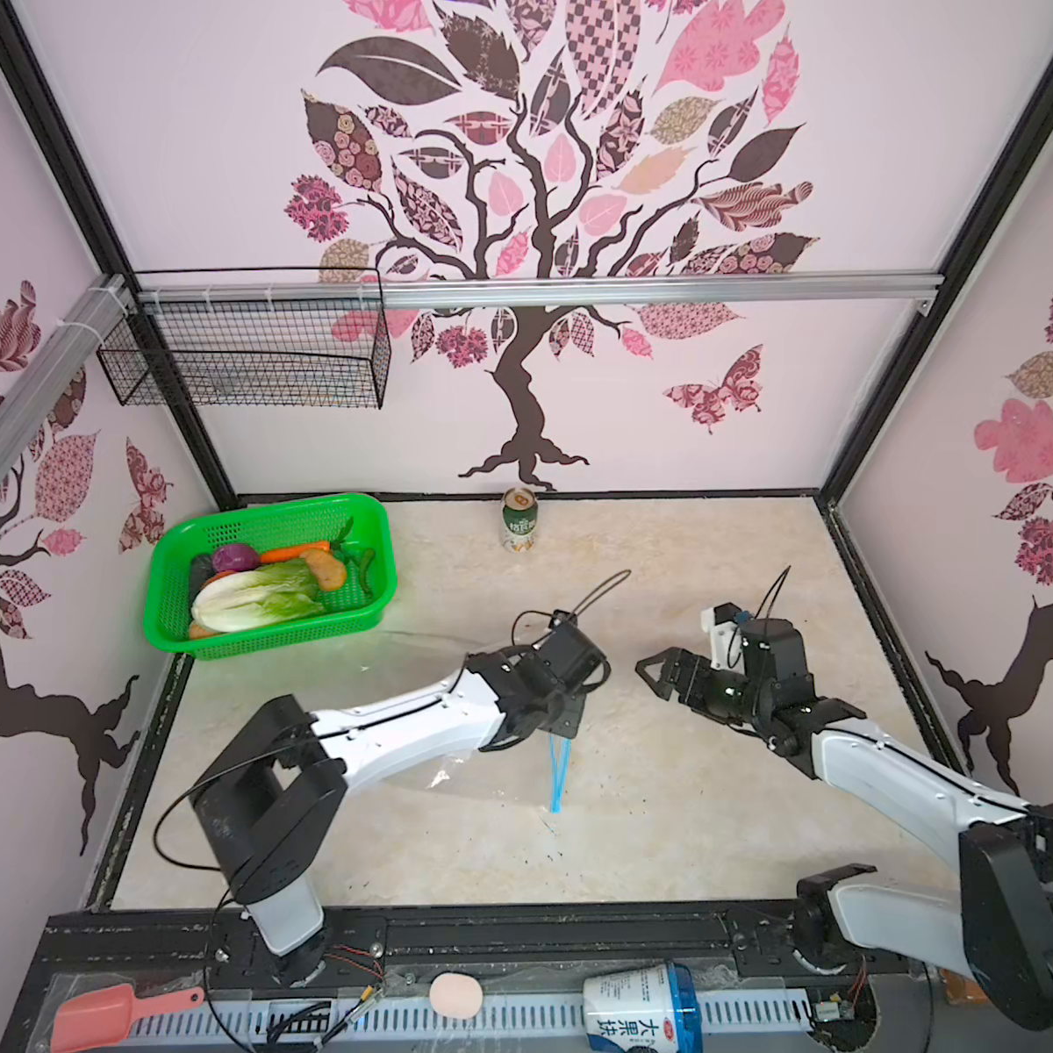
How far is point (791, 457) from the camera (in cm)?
124.1
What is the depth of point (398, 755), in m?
0.51
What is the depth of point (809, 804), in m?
0.87
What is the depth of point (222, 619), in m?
0.94
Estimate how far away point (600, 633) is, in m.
1.05
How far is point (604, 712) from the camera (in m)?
0.96
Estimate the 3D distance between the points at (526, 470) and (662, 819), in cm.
67.0
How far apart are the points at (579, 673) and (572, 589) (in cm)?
43.0
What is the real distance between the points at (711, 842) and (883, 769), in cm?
35.4
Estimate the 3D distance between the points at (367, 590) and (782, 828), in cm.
72.2
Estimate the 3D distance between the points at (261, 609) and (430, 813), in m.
0.39
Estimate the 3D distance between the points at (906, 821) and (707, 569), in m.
0.63
